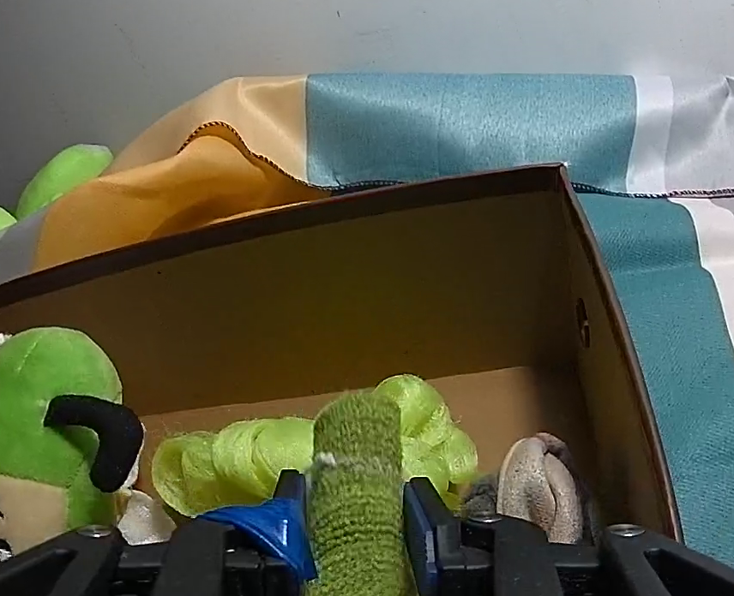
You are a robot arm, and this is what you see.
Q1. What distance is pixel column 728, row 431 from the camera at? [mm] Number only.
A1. 246

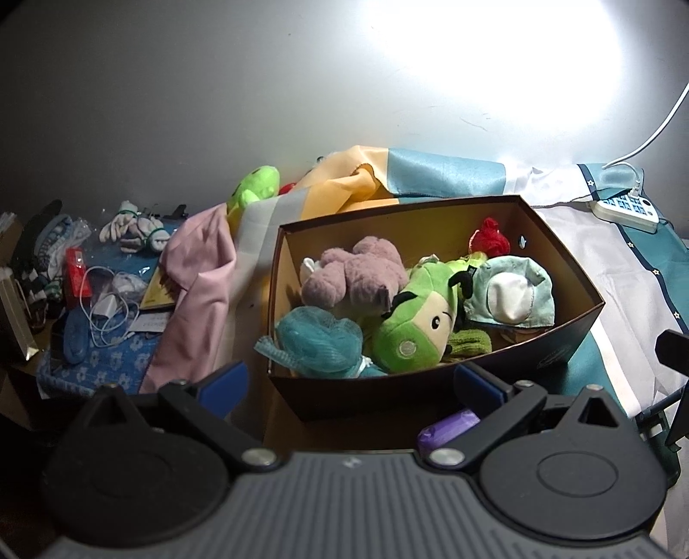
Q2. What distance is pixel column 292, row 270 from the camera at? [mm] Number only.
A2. 408

